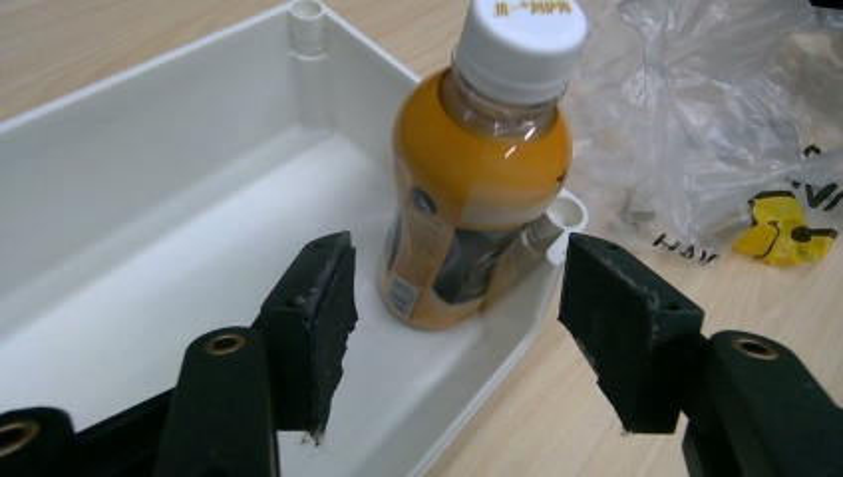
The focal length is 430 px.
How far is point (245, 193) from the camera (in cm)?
25.9
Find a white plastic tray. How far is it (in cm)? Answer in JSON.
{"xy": [173, 183], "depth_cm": 24.3}
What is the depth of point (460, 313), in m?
0.211
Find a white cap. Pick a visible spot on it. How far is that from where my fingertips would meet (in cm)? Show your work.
Where the fingertips would meet: pixel (460, 263), depth ≈ 11.2 cm
White cap: pixel (521, 36), depth ≈ 9.8 cm
Ahead = object depth - fingertip depth = 9.8 - 11.2 = -1.4 cm
Right of the fingertips ≈ 1.3 cm
Down from the fingertips ≈ -5.3 cm
Total distance = sqrt(ahead^2 + right^2 + down^2) = sqrt((-1.4)^2 + 1.3^2 + (-5.3)^2) = 5.6 cm
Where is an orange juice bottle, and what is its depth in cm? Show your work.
Position in the image: (482, 138)
Opposite edges: (395, 153), (565, 172)
Span in the image = sqrt((565 - 395)^2 + (172 - 153)^2) = 171 px
True span ≈ 5.1 cm
Distance from the camera = focal length * true span / span in the image = 430 * 5.1 / 171 = 12.8 cm
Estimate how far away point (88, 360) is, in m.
0.204
